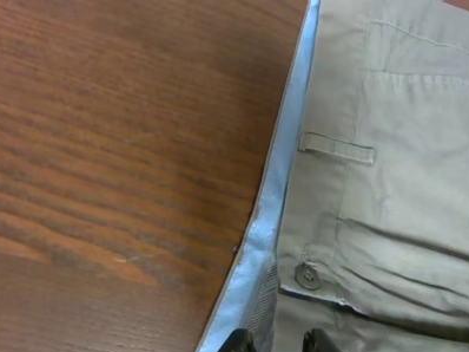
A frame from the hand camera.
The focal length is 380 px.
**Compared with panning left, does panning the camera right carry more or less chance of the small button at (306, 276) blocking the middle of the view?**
more

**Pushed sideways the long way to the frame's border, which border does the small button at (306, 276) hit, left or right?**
left

